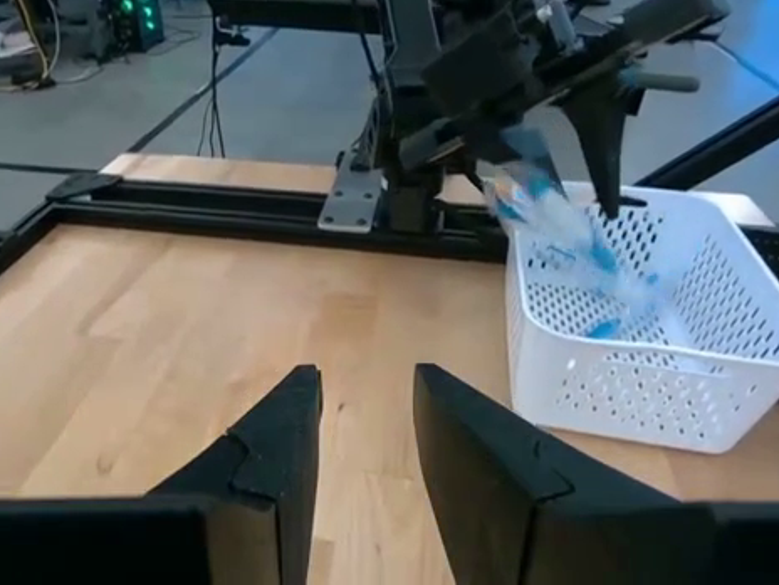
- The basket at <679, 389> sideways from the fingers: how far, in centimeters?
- About 18.8 cm right, I think.
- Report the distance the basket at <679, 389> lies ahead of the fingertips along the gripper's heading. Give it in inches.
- Approximately 6.3 in.
